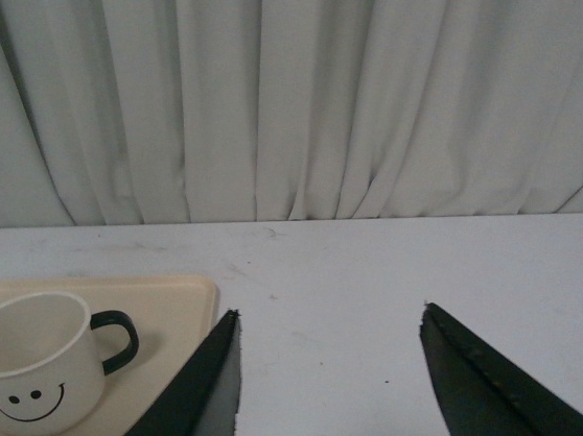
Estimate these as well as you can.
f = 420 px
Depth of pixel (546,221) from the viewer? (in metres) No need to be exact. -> approximately 0.66 metres
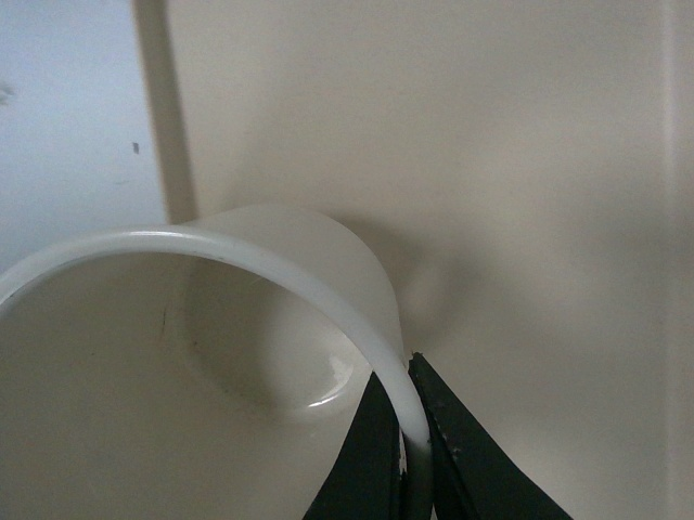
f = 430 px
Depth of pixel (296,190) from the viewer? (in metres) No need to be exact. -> approximately 0.17 metres
